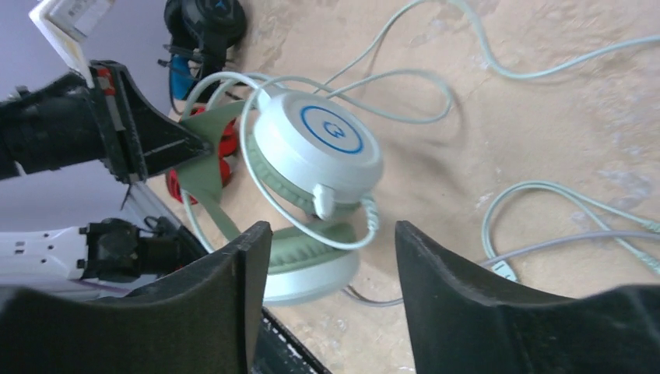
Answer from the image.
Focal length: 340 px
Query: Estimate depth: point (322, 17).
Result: 0.470m from the camera.
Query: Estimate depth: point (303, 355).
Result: 0.395m from the camera.
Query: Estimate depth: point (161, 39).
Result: 0.697m from the camera.
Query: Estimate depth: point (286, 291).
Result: 0.239m from the camera.
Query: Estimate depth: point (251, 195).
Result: 0.505m from the camera.
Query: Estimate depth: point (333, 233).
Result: 0.248m from the camera.
